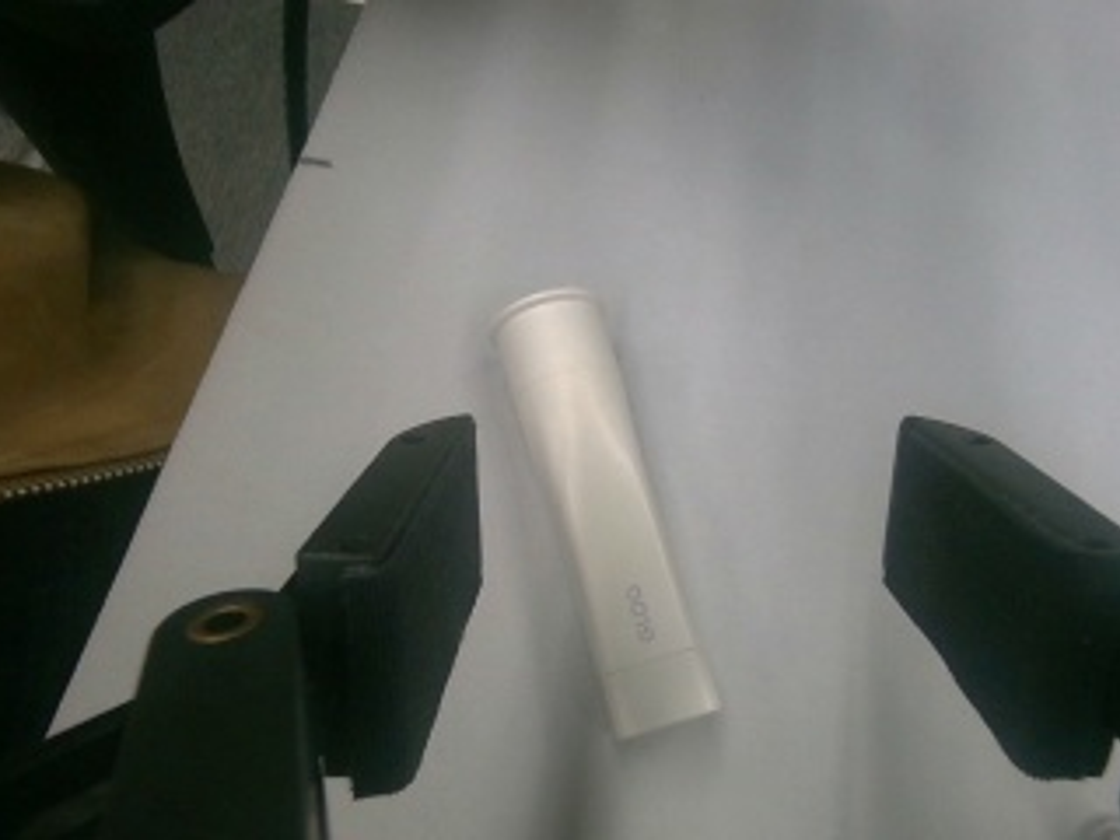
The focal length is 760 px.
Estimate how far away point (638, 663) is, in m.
0.138
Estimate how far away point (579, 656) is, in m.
0.158
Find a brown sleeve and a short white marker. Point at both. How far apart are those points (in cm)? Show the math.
Brown sleeve: at (1, 330), depth ≈ 20.6 cm
Short white marker: at (603, 526), depth ≈ 14.6 cm
Gap in the image plane ≈ 17.0 cm
Depth gap = 20.6 − 14.6 = 6.0 cm
Straight-line distance = √(gap in the image plane² + depth gap²) = √(17.0² + 6.0²) = 18.0 cm
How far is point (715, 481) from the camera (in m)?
0.175
